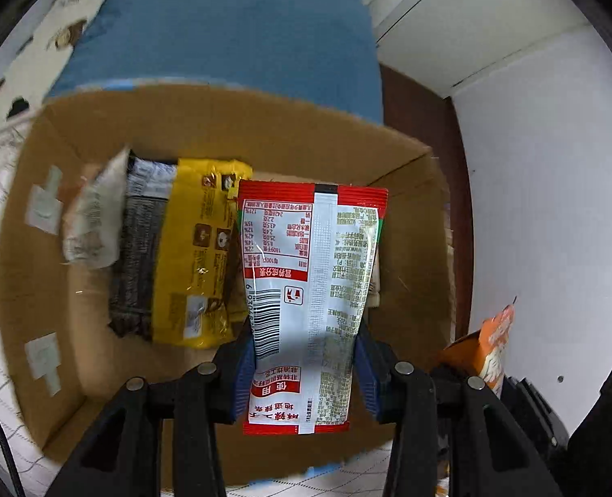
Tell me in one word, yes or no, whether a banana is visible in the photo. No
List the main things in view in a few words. Cardboard box, several snack packets, black gripper, blue fabric
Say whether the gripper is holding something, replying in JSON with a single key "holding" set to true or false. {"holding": true}
How far into the scene is pixel [256, 53], counting from the camera, in mm? Answer in JSON. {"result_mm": 551}
Judging from the image, how far is the red-and-white packet near [311, 288] from the yellow packet near [197, 252], in mm? Answer in JSON. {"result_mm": 114}
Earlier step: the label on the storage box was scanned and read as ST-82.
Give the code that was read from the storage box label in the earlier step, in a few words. ST-82
